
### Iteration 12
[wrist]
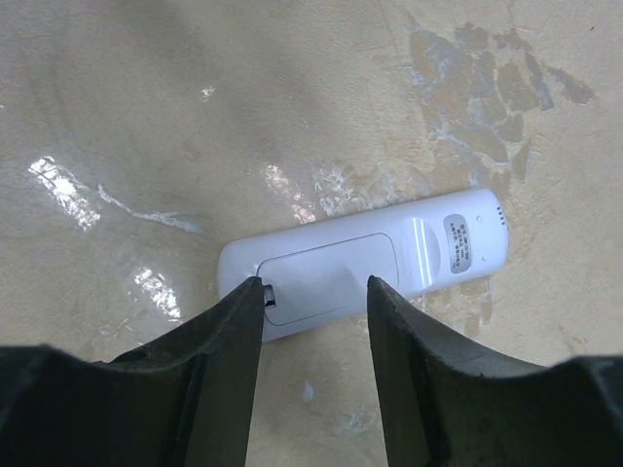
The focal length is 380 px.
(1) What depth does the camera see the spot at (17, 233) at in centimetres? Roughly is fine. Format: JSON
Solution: {"answer_cm": 15}

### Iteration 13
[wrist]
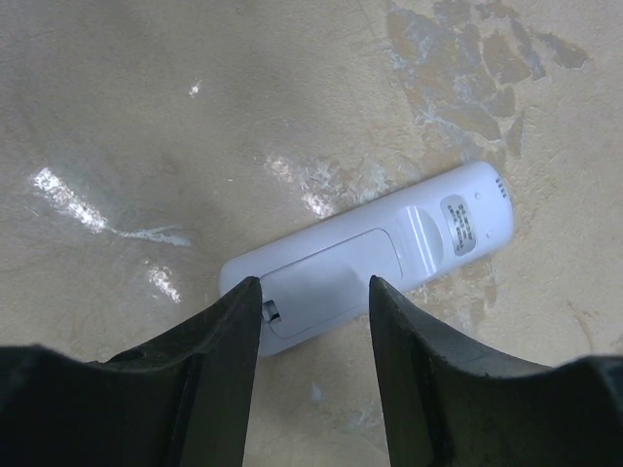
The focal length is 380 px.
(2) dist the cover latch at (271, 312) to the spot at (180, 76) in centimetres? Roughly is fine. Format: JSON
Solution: {"answer_cm": 11}
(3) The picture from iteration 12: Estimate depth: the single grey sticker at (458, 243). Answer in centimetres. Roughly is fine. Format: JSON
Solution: {"answer_cm": 18}
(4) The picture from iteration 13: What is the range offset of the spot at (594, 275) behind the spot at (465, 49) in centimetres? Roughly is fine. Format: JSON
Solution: {"answer_cm": 3}
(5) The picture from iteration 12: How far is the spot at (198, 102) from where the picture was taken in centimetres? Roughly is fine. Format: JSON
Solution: {"answer_cm": 17}
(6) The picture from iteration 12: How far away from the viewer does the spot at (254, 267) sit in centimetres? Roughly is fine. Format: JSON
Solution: {"answer_cm": 16}
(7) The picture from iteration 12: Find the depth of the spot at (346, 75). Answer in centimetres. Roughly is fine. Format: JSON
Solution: {"answer_cm": 18}
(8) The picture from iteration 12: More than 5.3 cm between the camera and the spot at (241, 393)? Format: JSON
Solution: {"answer": true}
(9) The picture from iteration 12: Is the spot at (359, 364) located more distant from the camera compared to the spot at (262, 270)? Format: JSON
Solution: {"answer": true}
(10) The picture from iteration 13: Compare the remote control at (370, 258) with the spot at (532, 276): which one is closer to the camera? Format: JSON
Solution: {"answer": "remote control at (370, 258)"}
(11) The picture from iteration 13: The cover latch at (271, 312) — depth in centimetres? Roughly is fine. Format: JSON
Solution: {"answer_cm": 15}
